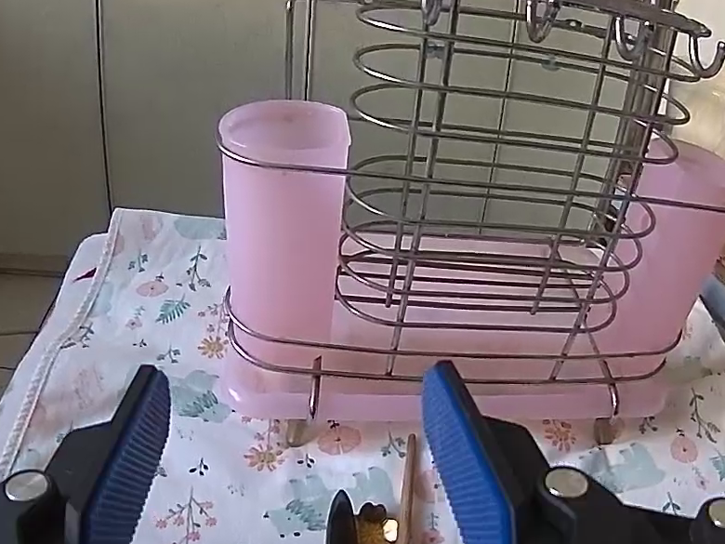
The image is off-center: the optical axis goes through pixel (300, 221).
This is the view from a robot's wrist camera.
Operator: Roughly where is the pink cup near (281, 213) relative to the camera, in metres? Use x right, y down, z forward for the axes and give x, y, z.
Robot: (-0.008, -0.008, 0.244)
